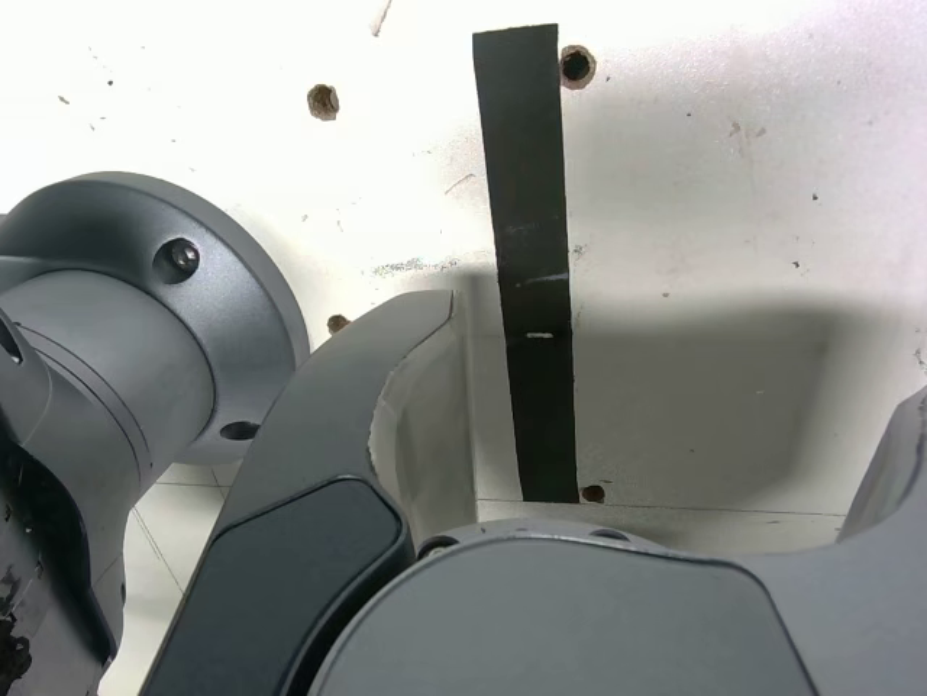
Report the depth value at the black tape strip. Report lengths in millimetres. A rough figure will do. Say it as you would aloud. one hundred thirty-four millimetres
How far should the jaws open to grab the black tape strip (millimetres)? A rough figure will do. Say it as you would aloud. nineteen millimetres
